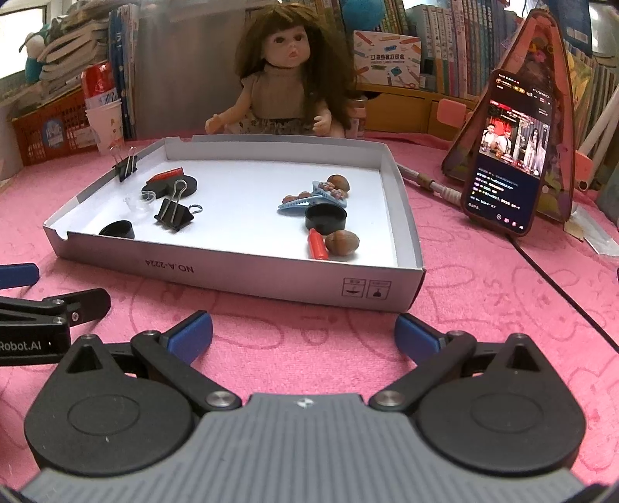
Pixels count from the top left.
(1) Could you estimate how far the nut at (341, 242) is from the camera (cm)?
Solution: About 20.0 centimetres
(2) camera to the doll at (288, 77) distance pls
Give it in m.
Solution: About 0.363 metres
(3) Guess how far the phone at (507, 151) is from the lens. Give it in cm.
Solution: About 22.1 centimetres
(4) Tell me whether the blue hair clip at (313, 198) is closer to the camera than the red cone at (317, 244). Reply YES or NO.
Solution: NO
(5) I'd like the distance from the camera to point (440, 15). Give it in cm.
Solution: About 33.7 centimetres
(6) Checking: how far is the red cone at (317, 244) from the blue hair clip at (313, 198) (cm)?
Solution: About 5.9 centimetres
